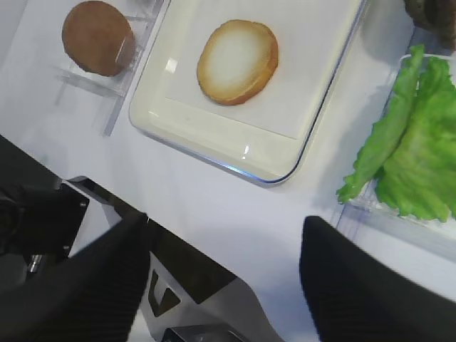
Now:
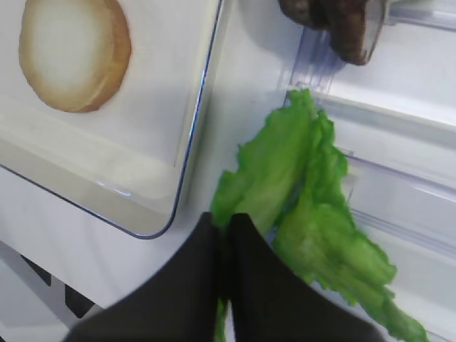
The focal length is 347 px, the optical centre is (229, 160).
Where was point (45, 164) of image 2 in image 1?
[191, 144]
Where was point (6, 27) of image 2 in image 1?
[185, 54]
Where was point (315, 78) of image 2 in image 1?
hidden
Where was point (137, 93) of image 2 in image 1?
[276, 91]
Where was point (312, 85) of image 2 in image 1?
hidden
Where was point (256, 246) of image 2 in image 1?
on the gripper
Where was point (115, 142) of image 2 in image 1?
[251, 125]
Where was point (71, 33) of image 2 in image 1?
[240, 51]
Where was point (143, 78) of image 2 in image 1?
[283, 81]
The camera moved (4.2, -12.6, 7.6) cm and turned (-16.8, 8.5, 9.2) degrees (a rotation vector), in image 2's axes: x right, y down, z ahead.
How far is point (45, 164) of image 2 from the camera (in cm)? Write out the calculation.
Same point in image 1: (191, 144)
Lens distortion: small
With the camera's turn undone = (191, 144) rotated by (16.8, -8.5, -9.2) degrees = (123, 47)
Disparity in y = 47 - 164 = -117 px
Pixels from centre = 47 - 160 = -113 px
Depth = (focal length * move down - pixels from centre * move ahead) / disparity = (347 * (-12.6) - (-113) * 7.6) / (-117) = (-4372.2 - (-858.8)) / (-117) = -3513.4 / (-117) = 30.0 cm
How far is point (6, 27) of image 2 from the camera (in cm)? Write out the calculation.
Same point in image 1: (185, 54)
Lens distortion: small
With the camera's turn undone = (185, 54) rotated by (16.8, -8.5, -9.2) degrees = (91, -63)
Disparity in y = -63 - 27 = -90 px
Pixels from centre = -63 - 160 = -223 px
Depth = (focal length * move down - pixels from centre * move ahead) / disparity = (347 * (-12.6) - (-223) * 7.6) / (-90) = (-4372.2 - (-1694.8)) / (-90) = -2677.4 / (-90) = 29.7 cm
